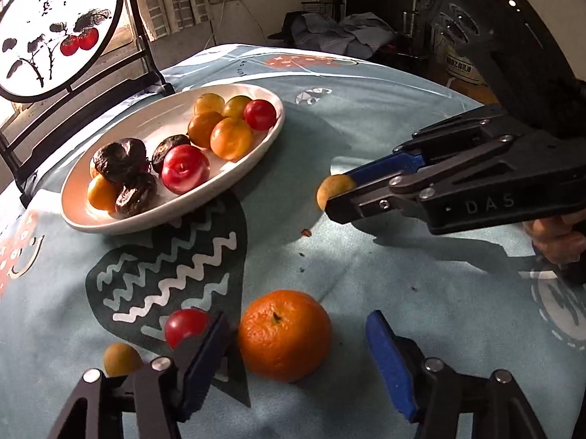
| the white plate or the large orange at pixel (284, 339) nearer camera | The large orange. |
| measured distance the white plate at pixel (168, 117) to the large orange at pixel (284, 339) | 13 inches. |
